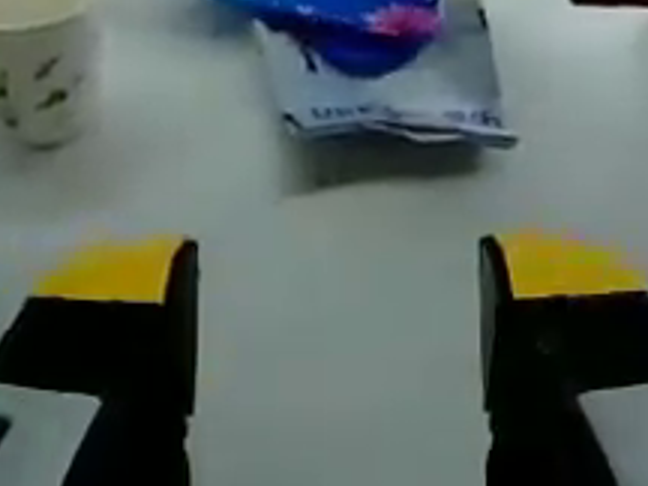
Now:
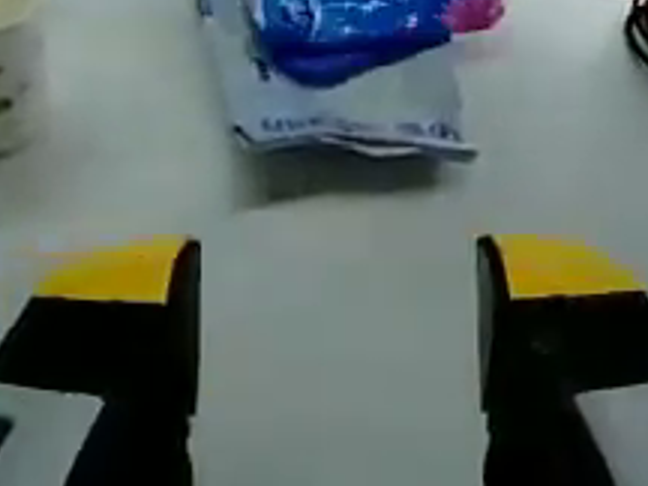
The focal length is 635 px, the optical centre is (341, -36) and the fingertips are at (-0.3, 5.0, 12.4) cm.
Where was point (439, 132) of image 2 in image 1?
[481, 119]
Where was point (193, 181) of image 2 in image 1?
[243, 169]
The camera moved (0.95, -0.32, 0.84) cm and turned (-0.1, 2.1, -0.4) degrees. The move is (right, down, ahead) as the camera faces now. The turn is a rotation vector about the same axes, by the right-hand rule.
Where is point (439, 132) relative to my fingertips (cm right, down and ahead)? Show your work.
Same point in image 1: (481, 119)
Lens distortion: too large to triangulate
Depth by eye ≈ 26.9 cm
Right of the camera ≈ 4.3 cm
Down from the camera ≈ 7.4 cm
From the fingertips = (right, down, depth) − fingertips = (4.3, 7.4, 26.9) − (-0.3, 5.0, 12.4) = (4.6, 2.4, 14.5) cm
Between the fingers? no
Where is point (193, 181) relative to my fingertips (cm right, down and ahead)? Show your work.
Same point in image 1: (243, 169)
Lens distortion: too large to triangulate
Depth by eye ≈ 23.7 cm
Right of the camera ≈ -5.9 cm
Down from the camera ≈ 8.6 cm
From the fingertips = (right, down, depth) − fingertips = (-5.9, 8.6, 23.7) − (-0.3, 5.0, 12.4) = (-5.6, 3.6, 11.3) cm
Between the fingers? no
